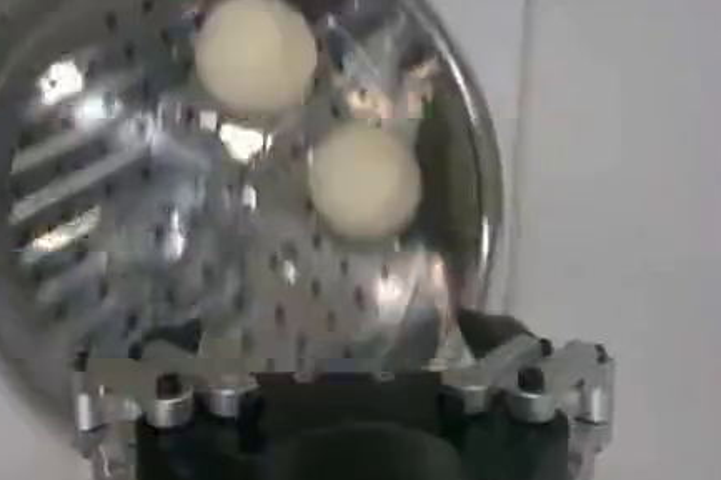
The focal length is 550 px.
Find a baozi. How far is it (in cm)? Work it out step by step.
Location: (365, 184)
Edges: (365, 122), (365, 239)
Size in the image = 239 - 122 = 117 px
Real size ~ 7.3 cm
Depth = focal length * real size / size in the image = 550 * 7.3 / 117 = 34.3 cm
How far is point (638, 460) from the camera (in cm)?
40.7
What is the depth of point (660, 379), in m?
0.410
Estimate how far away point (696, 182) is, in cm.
43.1
